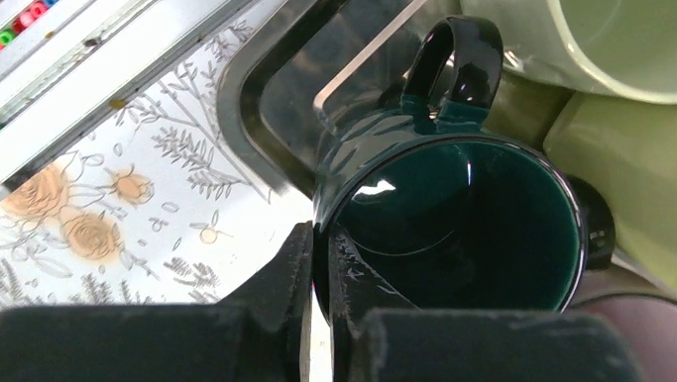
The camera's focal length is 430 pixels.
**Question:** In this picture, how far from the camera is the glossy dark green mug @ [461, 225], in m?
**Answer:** Approx. 0.186m

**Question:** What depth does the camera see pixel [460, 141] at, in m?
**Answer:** Approx. 0.121m

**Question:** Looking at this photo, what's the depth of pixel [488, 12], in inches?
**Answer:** Approx. 6.6in

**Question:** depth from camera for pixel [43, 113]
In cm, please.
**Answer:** Approx. 21.8cm

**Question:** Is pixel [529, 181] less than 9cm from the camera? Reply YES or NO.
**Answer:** NO

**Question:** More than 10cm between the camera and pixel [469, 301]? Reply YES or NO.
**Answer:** YES

